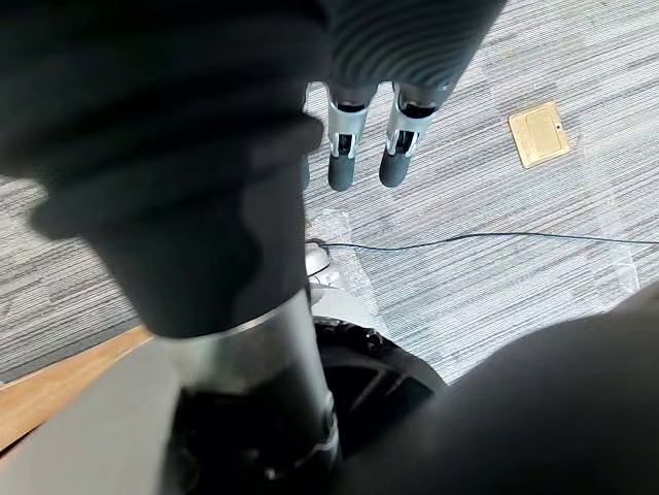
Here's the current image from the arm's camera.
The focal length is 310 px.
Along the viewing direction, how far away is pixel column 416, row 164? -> 0.664 m
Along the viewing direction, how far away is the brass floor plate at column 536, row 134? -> 0.684 m
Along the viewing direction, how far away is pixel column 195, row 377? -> 0.076 m
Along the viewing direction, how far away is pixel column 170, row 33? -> 0.045 m
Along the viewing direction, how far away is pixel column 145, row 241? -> 0.064 m
